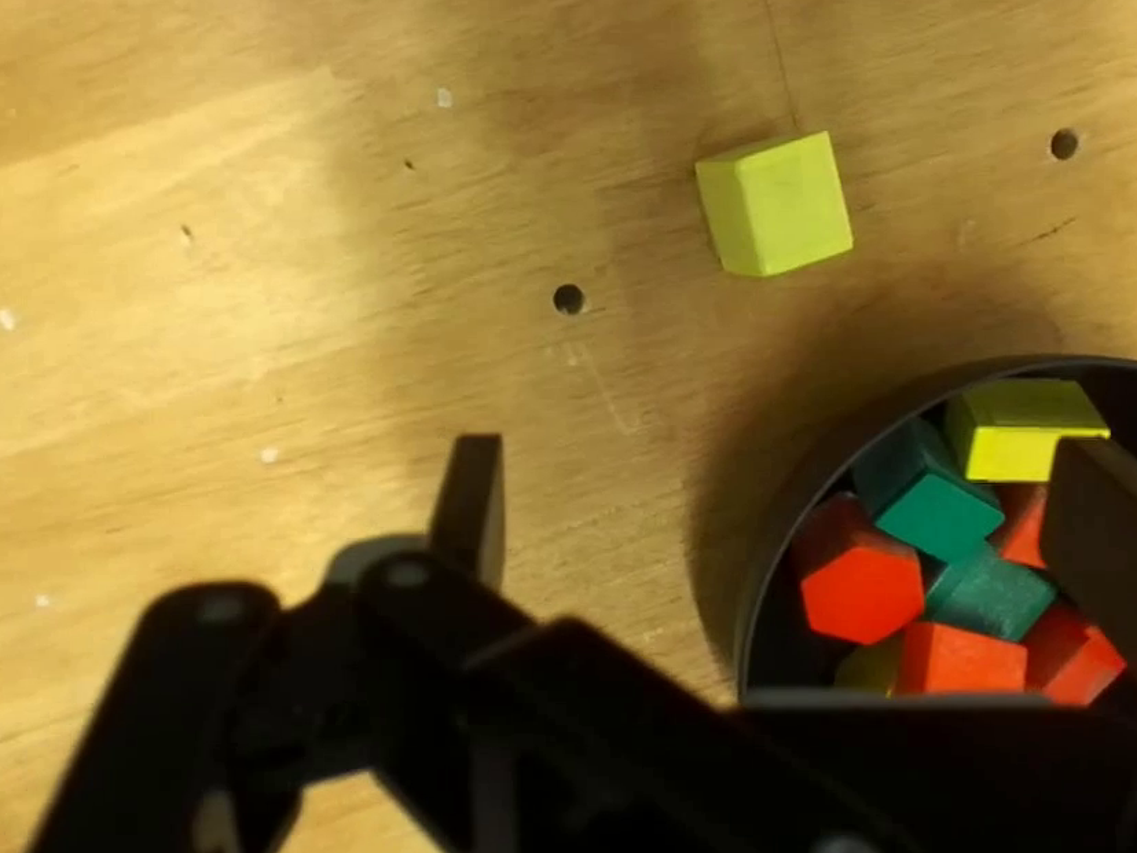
More than 90 mm wide: is that true of the pale yellow-green cube located at column 784, row 207? True or false?

false

how far away is the yellow cube located at column 1020, row 438 from the pale yellow-green cube located at column 784, row 207
Measure in mm. Reply in plain English.

Taking depth into account, the pale yellow-green cube located at column 784, row 207 and the yellow cube located at column 1020, row 438 are 92 mm apart.

